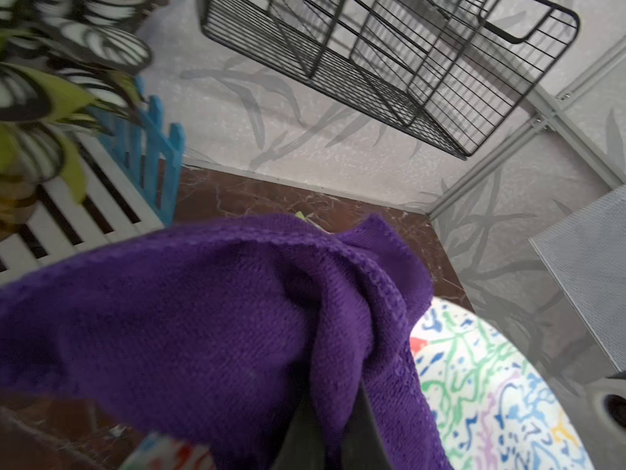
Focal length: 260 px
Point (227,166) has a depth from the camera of 54.3cm.
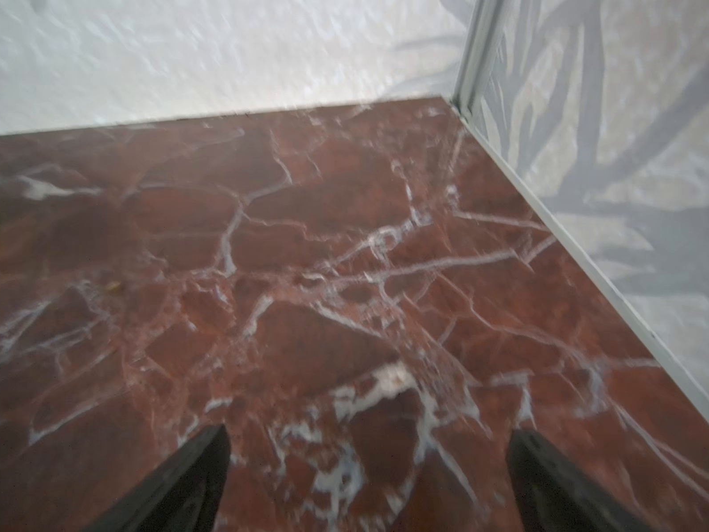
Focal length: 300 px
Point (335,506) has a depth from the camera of 14.5cm.
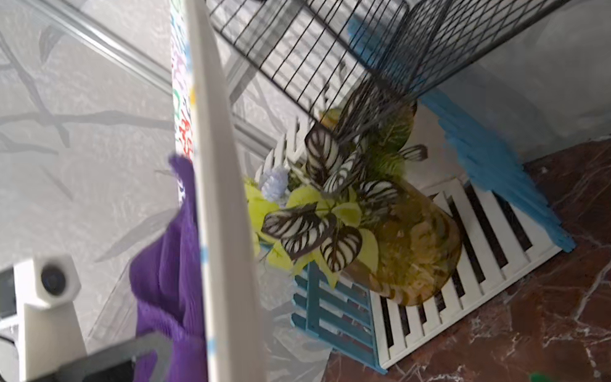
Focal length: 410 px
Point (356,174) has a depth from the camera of 42.2cm.
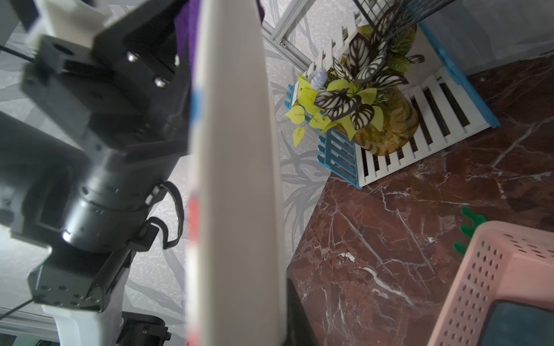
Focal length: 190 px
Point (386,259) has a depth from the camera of 41.9cm.
